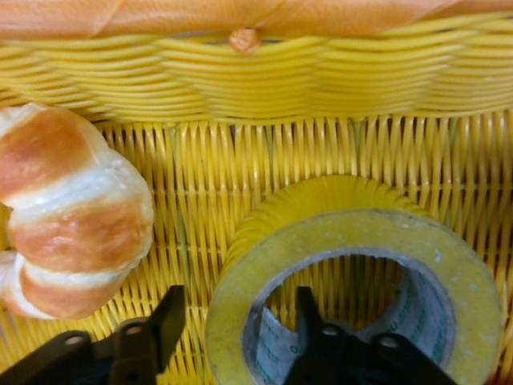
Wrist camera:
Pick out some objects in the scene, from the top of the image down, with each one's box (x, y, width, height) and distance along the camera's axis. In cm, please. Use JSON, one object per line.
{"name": "yellow wicker basket", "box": [0, 13, 513, 372], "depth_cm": 13.4}
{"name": "croissant", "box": [0, 103, 154, 215], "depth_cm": 11.3}
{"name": "yellow tape roll", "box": [205, 176, 297, 209], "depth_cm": 11.3}

